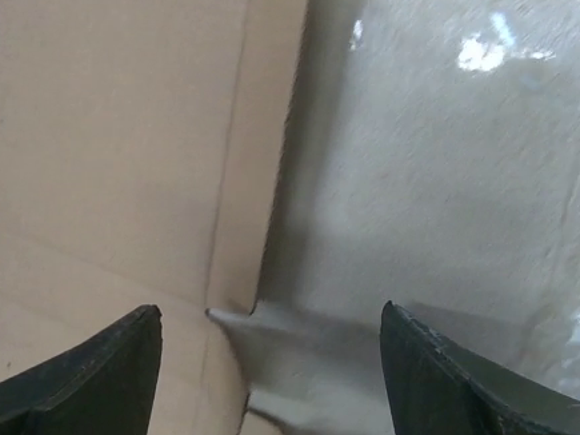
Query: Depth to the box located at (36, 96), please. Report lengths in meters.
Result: 0.188 m
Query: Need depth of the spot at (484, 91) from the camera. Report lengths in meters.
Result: 0.134 m
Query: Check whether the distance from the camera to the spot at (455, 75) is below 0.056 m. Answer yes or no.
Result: no
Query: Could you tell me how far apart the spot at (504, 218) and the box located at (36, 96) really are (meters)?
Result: 0.162 m
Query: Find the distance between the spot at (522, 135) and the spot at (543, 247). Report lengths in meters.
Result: 0.029 m
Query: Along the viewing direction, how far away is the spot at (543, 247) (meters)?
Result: 0.135 m
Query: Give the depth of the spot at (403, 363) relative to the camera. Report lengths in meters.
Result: 0.120 m
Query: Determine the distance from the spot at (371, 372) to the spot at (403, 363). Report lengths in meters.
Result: 0.041 m
